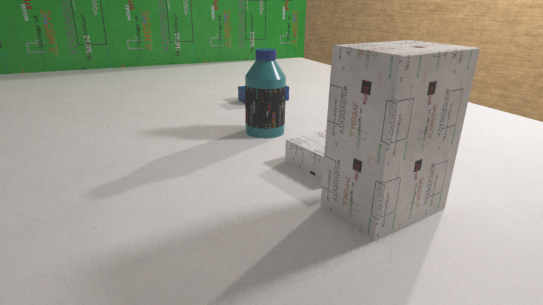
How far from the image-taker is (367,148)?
307 millimetres

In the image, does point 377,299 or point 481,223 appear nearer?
point 377,299

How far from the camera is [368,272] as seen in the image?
286 mm

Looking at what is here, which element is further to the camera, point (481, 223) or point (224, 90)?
point (224, 90)

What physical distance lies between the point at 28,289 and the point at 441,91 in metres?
0.342

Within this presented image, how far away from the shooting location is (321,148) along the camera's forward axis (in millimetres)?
444

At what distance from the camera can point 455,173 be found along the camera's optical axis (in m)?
0.454

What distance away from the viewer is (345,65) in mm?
309

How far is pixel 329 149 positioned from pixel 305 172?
107mm

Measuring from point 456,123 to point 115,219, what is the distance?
0.320m

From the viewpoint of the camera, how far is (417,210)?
347 millimetres

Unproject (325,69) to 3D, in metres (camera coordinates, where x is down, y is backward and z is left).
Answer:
(-0.245, -1.113, -0.158)

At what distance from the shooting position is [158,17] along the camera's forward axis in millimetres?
1076

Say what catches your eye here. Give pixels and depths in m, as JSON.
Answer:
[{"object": "box", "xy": [393, 131], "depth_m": 0.288}, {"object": "bottle", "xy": [265, 96], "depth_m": 0.531}]

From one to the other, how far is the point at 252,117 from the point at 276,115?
0.035 metres

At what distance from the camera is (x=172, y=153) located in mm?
496

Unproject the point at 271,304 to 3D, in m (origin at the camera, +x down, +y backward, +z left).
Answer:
(0.102, -0.255, 0.000)

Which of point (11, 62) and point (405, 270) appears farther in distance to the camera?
point (11, 62)
